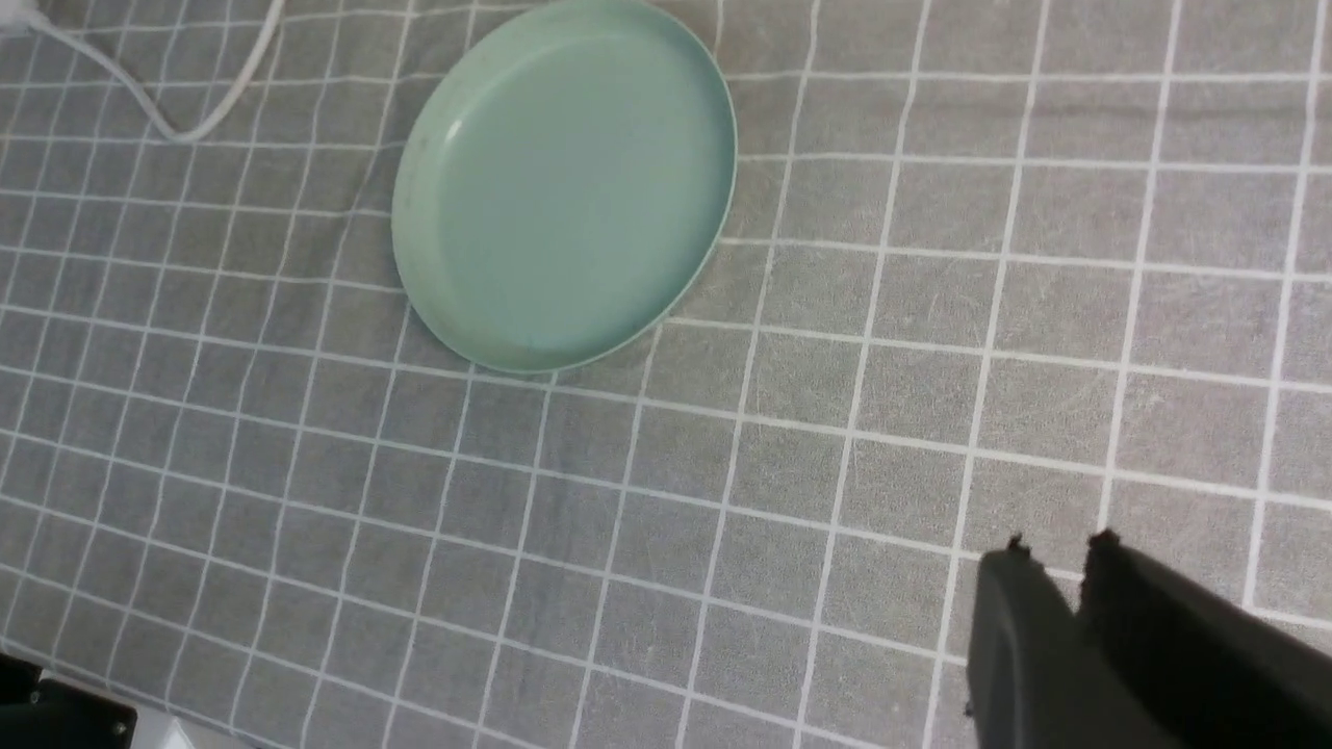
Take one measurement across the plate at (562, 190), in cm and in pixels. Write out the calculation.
Physical size ≈ 19.2 cm
Edges: (432, 330), (697, 39)
Size in the image = √((697 - 432)² + (330 - 39)²) = 394 px
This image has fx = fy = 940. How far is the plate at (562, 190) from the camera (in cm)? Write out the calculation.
Depth = focal length · physical size / size in the image = 940 · 19.2 / 394 = 45.8 cm
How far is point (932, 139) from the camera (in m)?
0.404
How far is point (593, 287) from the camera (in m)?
0.456
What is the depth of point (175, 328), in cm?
57.0
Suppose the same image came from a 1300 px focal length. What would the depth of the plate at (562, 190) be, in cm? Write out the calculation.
Depth = focal length · physical size / size in the image = 1300 · 19.2 / 394 = 63.4 cm
